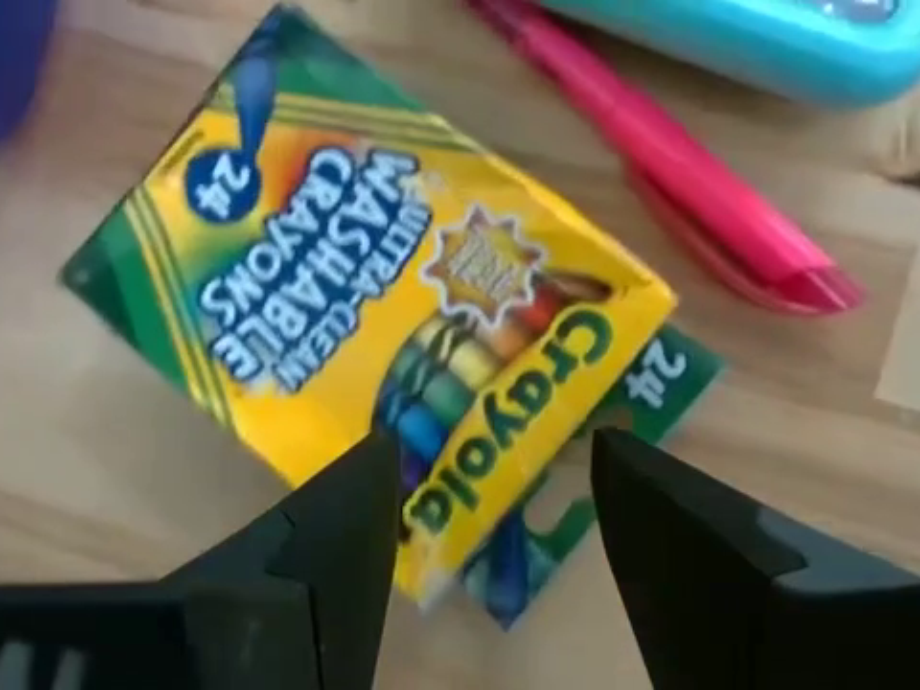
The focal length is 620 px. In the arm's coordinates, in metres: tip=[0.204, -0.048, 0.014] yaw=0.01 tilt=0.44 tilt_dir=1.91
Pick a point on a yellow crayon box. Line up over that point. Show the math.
Yellow crayon box: at (376, 336)
Going straight down, the gripper lands at: (506, 449)
Offset right in the image ~ -0.023 m
Offset up in the image ~ 0.019 m
Image right, in the arm's axes = (cos(yaw), sin(yaw)) = (cos(0.01), sin(0.01)) = (1.000, 0.010)
Image up, in the arm's axes = (-sin(yaw), cos(yaw)) = (-0.010, 1.000)
Move = offset right * image right + offset up * image up = -0.023 * (1.000, 0.010) + 0.019 * (-0.010, 1.000) = (-0.023, 0.019) m
Target = tip + move = (0.204, -0.048) + (-0.023, 0.019) = (0.181, -0.029) m
Distance to move = sqrt((-0.023)**2 + 0.019**2) = 0.030 m
Lined up already (within 0.02 m)? 0.030 >= 0.02, so no
